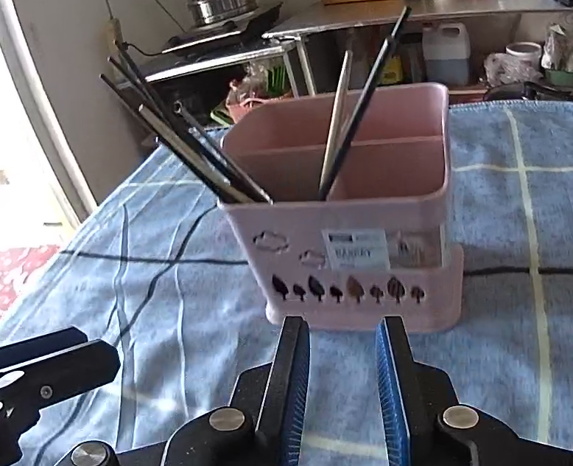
| the spot at pixel (512,333)-the spot at pixel (185,304) closer to camera | spot at pixel (512,333) |
| the spot at pixel (121,391)-the spot at pixel (123,39) closer to camera | spot at pixel (121,391) |
| the spot at pixel (330,63)-the spot at pixel (546,288) closer to camera | spot at pixel (546,288) |
| point-to-point distance the spot at pixel (546,288)–the spot at pixel (121,391) (cm) | 33 |
| camera range to the spot at pixel (445,273) (cm) | 27 |
| spatial distance the spot at pixel (330,63) to the spot at pixel (185,304) (cm) | 127 |
